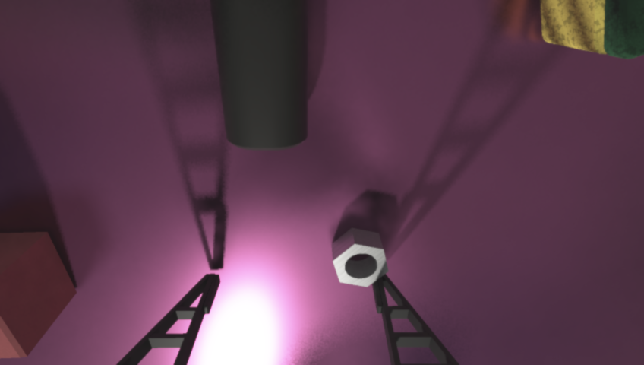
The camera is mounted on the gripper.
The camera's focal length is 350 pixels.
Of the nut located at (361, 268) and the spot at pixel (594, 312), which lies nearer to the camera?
the nut located at (361, 268)
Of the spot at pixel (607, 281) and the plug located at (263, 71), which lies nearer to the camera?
the plug located at (263, 71)
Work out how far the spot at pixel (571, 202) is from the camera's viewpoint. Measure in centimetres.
Approximately 13.2 cm.
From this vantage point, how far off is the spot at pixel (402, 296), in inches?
Maybe 5.1 in.
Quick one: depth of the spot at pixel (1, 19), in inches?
3.8 in, roughly.
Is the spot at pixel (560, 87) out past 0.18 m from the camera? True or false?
False.
